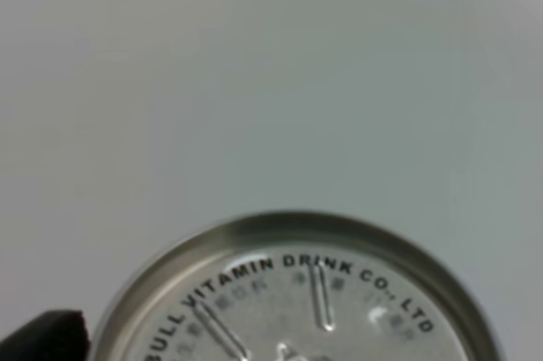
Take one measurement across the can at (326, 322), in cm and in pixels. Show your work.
Actual size ≈ 5.4 cm
Opposite edges: (101, 322), (486, 322)
Apparent size = 486 − 101 = 385 px
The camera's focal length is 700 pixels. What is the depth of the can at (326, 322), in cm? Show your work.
Distance = focal length × actual size ÷ apparent size = 700 × 5.4 ÷ 385 = 9.8 cm
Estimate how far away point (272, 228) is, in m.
0.111
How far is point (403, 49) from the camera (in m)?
0.314
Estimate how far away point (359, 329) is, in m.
0.104
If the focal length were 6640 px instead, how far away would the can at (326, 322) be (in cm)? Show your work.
Distance = focal length × actual size ÷ apparent size = 6640 × 5.4 ÷ 385 = 93.1 cm
